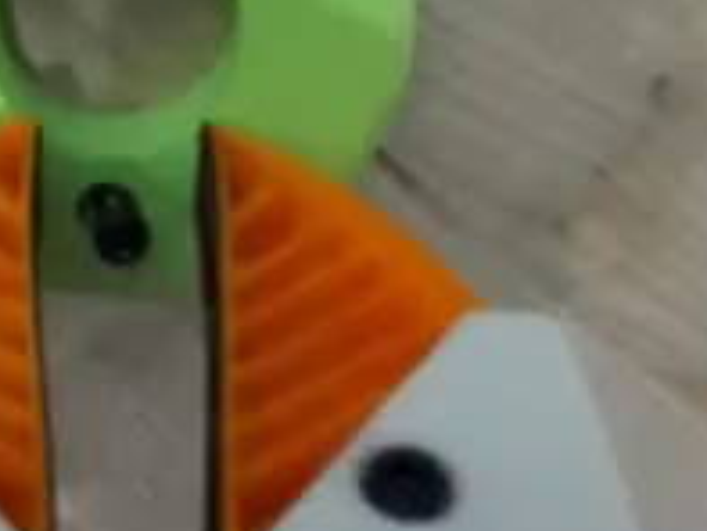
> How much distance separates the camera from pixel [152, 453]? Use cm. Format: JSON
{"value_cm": 23.9}
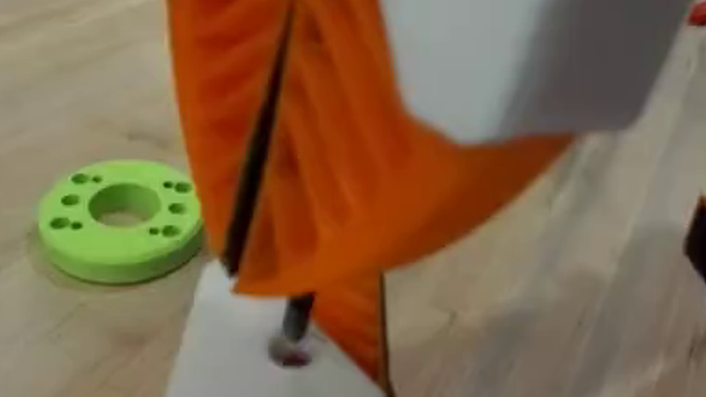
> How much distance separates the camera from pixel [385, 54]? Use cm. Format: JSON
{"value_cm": 9.1}
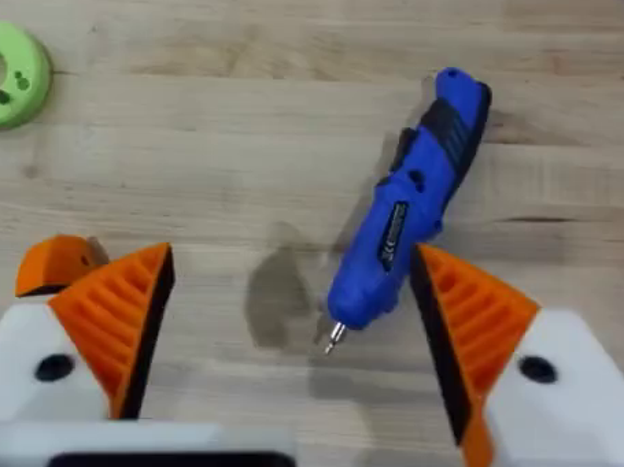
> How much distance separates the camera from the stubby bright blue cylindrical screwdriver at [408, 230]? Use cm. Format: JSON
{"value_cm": 35.8}
